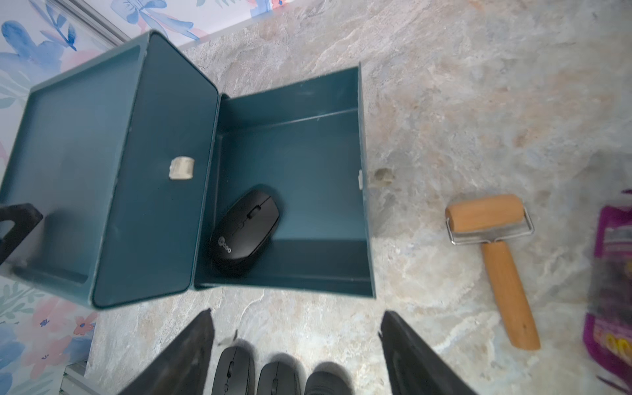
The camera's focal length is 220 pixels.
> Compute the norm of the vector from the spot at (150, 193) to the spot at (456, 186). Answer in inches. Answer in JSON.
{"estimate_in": 12.4}
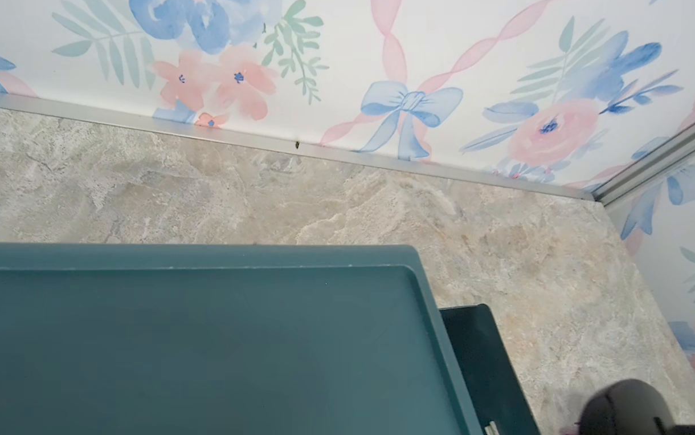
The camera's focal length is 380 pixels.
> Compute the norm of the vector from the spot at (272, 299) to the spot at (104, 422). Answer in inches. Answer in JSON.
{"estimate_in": 2.8}
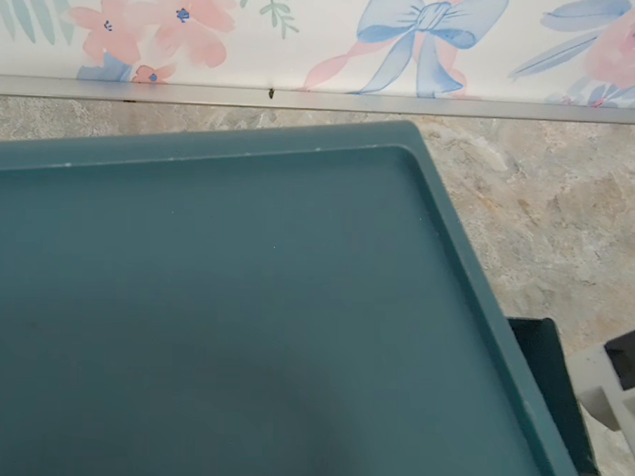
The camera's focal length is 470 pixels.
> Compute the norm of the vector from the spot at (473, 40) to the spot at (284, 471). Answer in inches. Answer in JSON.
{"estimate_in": 19.4}
